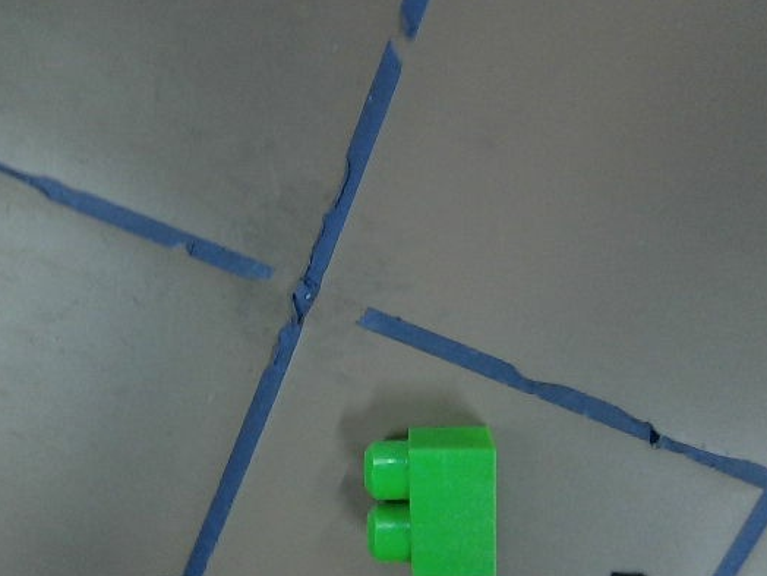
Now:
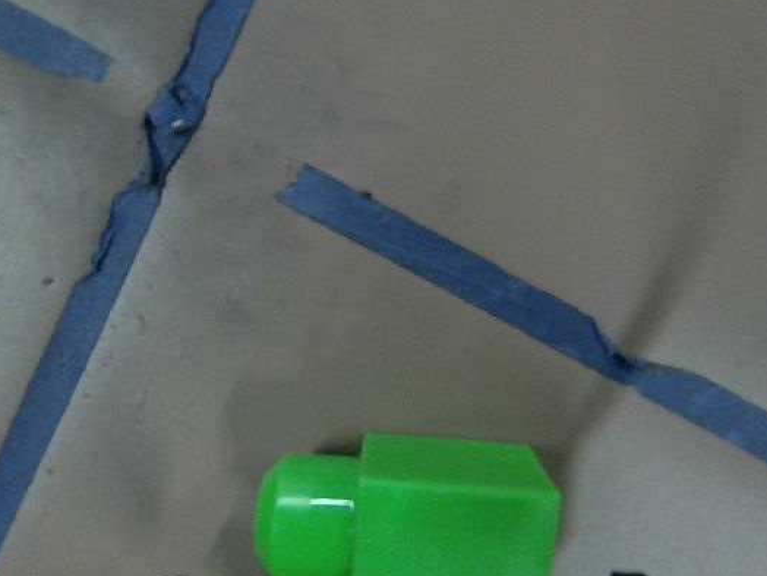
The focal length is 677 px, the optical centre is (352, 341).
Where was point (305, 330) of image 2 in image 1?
[375, 382]
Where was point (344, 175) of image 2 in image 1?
[387, 310]
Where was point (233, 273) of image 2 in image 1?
[339, 359]
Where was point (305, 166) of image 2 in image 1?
[368, 308]
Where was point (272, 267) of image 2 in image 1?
[357, 355]
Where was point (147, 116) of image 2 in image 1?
[293, 293]
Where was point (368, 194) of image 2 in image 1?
[399, 317]
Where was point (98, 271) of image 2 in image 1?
[275, 364]
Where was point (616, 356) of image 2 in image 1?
[525, 381]
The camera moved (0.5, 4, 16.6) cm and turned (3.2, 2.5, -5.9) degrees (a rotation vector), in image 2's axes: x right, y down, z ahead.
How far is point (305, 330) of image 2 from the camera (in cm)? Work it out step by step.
Match in image 1: (375, 382)
Lens distortion: small
Corrected for the turn = (375, 382) rotated by (-3.2, -2.5, 5.9) degrees = (339, 421)
Parallax in y = 421 − 330 = 91 px
Pixels from centre = 421 − 341 = 80 px
Depth = (focal length × move down − pixels from centre × move ahead) ÷ parallax = (677 × 4 − 80 × 16.6) ÷ 91 = (2708 − 1328) ÷ 91 = 1380 ÷ 91 = 15.2 cm
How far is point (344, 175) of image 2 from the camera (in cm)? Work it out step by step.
Match in image 1: (387, 310)
Lens distortion: small
Corrected for the turn = (387, 310) rotated by (-3.2, -2.5, 5.9) degrees = (359, 350)
Parallax in y = 350 − 175 = 175 px
Pixels from centre = 350 − 341 = 9 px
Depth = (focal length × move down − pixels from centre × move ahead) ÷ parallax = (677 × 4 − 9 × 16.6) ÷ 175 = (2708 − 149.4) ÷ 175 = 2558.6 ÷ 175 = 14.6 cm
